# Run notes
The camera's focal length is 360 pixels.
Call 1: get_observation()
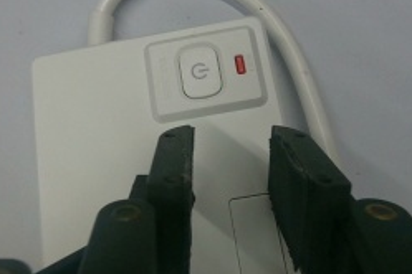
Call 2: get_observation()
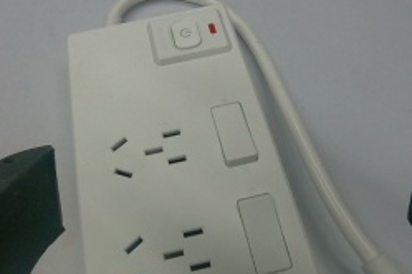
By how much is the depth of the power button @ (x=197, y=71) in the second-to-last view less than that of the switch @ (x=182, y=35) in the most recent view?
2.3 in
